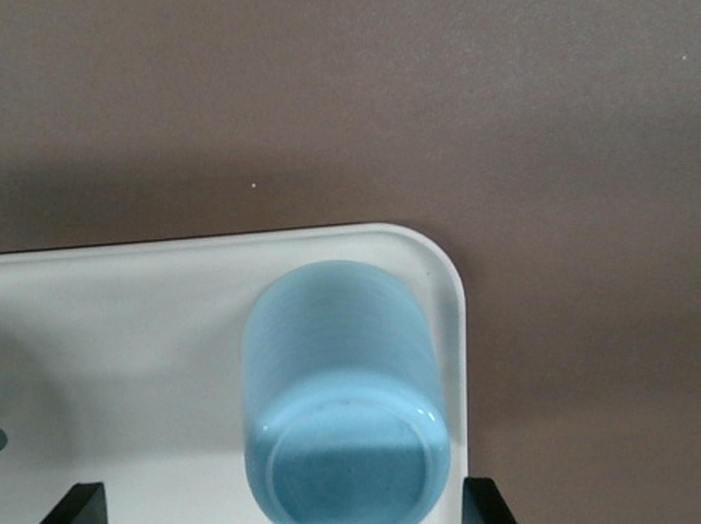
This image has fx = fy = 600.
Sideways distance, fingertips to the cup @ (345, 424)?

right: 0.6 inches

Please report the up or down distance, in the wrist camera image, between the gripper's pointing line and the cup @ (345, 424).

up: 0.9 inches

